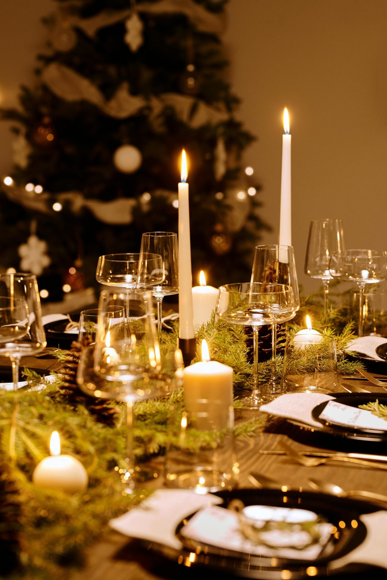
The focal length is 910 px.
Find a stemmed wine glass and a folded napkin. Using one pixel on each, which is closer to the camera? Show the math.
Stemmed wine glass: at (129, 366), depth ≈ 102.6 cm
Folded napkin: at (162, 515), depth ≈ 89.7 cm
Compare the depths: 89.7 < 102.6
Closer: folded napkin
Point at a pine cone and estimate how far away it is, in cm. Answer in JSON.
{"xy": [76, 393], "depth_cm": 113.4}
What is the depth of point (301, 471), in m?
1.031
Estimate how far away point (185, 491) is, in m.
0.934
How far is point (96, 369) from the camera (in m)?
0.984
